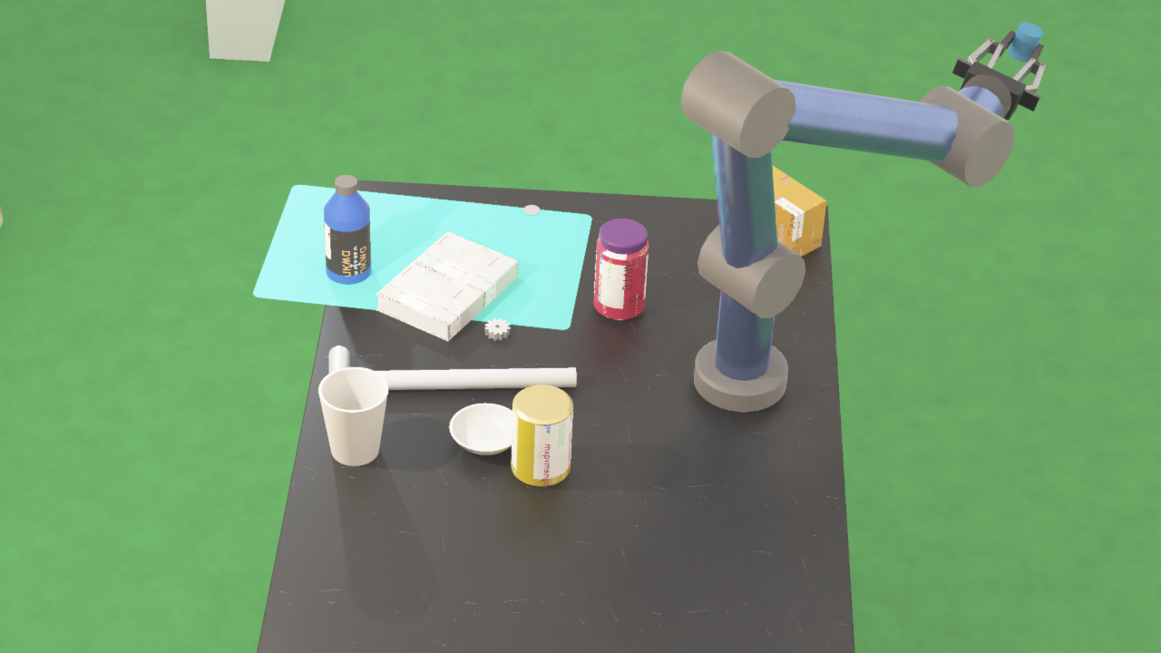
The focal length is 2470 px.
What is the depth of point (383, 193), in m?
3.532
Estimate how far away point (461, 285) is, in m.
3.328
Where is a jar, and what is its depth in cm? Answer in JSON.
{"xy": [620, 269], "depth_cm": 326.6}
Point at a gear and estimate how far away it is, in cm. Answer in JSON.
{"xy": [497, 329], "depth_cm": 328.5}
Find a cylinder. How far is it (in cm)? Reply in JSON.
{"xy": [1025, 41], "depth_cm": 327.0}
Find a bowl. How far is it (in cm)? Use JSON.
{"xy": [482, 428], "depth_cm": 314.0}
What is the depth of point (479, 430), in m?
3.137
